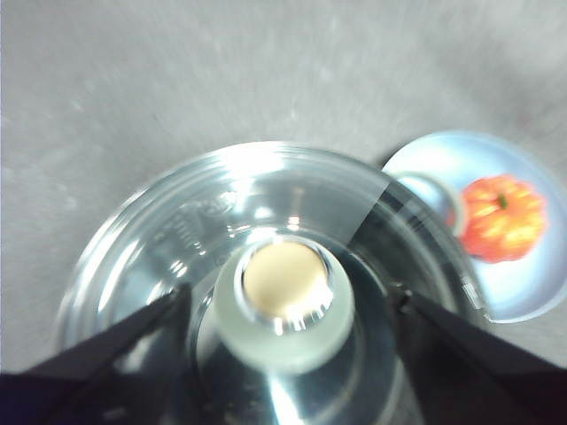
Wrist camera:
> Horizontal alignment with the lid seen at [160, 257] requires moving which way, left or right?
left
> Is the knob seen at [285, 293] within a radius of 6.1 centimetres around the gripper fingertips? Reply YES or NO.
YES
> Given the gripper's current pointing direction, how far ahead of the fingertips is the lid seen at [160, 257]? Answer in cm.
13.4 centimetres
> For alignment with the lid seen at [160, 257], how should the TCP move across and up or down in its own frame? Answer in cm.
left by 8.9 centimetres, then down by 5.4 centimetres
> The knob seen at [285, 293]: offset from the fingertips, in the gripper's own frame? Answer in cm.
left by 0.2 centimetres, then down by 2.5 centimetres, then forward by 4.1 centimetres
